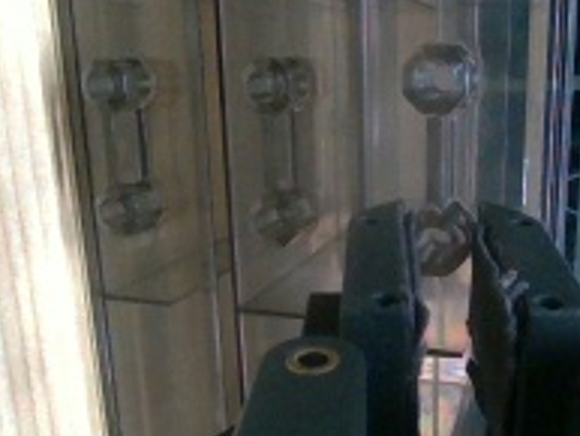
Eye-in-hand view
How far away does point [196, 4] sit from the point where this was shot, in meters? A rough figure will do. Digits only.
0.13
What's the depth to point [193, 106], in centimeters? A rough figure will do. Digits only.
14
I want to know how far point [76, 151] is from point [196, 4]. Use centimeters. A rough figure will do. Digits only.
4
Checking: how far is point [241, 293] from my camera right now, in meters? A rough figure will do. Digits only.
0.14
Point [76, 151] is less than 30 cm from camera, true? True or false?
True
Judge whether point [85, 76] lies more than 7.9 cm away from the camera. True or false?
True
